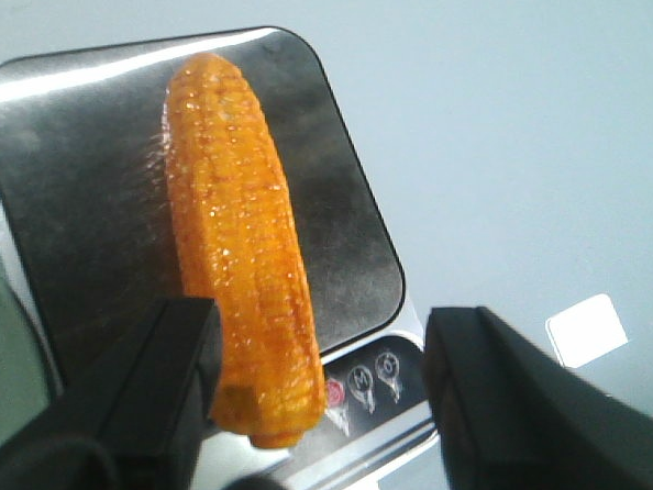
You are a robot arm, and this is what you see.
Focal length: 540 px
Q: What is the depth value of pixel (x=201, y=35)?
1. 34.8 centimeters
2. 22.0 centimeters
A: 2.
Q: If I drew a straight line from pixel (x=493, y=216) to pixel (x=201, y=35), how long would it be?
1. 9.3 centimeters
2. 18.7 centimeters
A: 2.
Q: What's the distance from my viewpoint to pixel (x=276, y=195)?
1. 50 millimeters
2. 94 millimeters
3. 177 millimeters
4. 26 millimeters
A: 3.
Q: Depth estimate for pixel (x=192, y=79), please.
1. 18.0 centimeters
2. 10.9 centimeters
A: 1.
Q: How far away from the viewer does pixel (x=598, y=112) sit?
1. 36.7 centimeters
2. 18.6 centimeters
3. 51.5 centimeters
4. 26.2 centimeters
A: 1.
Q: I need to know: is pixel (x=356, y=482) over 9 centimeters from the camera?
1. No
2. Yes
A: 2.
